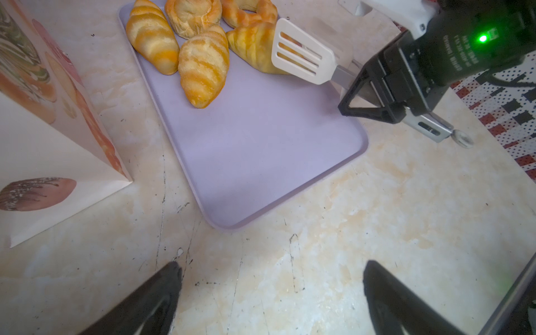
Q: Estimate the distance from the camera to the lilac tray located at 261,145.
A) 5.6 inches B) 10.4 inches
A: B
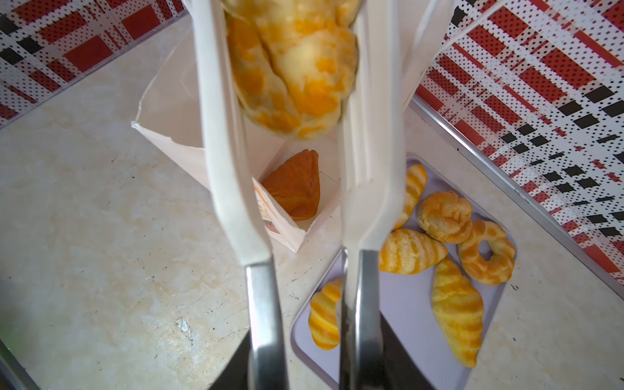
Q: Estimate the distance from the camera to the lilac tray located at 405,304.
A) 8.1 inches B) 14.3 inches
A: B
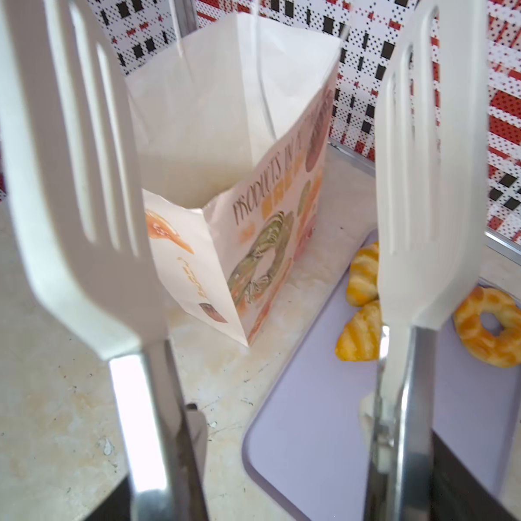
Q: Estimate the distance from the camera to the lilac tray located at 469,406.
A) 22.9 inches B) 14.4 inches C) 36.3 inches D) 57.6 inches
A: B
